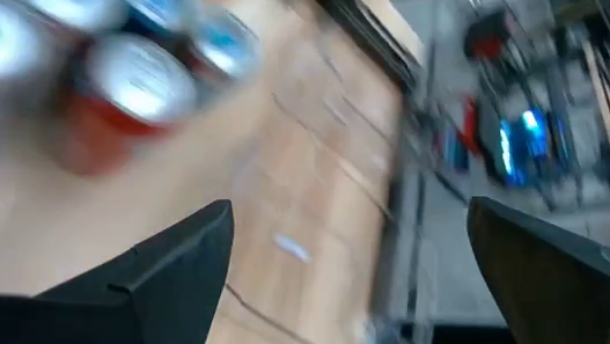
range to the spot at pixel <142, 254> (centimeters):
7.5
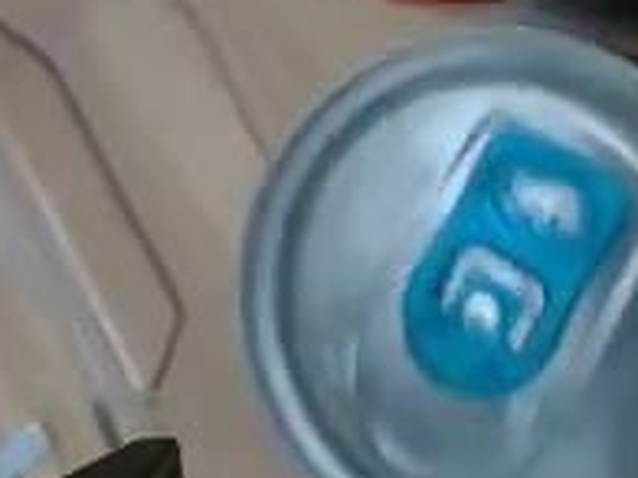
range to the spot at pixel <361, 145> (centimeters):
9.9
